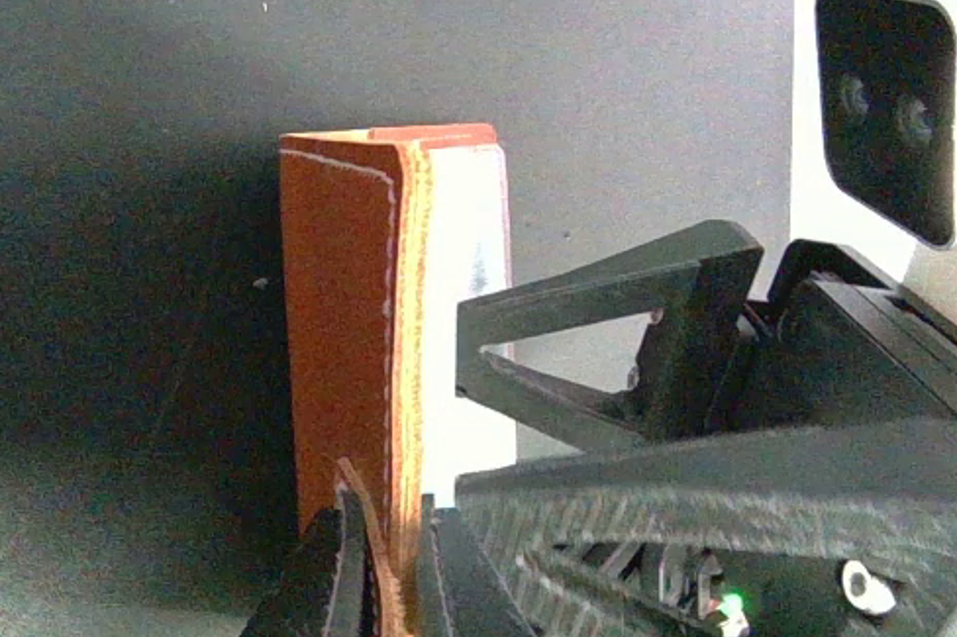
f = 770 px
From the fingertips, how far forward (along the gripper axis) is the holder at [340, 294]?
Approximately 1.9cm.
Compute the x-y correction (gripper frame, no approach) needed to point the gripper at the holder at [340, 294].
Left: 0.7cm; up: 2.5cm.
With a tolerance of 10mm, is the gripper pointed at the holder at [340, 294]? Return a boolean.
false
